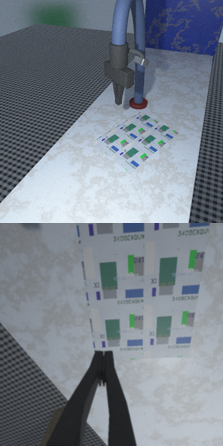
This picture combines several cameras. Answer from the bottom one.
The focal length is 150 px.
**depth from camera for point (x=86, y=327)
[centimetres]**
31.2 cm

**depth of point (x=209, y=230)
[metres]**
0.236 m

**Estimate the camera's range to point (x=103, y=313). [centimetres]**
29.8 cm

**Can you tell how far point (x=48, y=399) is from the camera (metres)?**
1.664 m

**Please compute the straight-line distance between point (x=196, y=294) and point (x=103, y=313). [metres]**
0.180 m

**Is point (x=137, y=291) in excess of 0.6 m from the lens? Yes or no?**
no

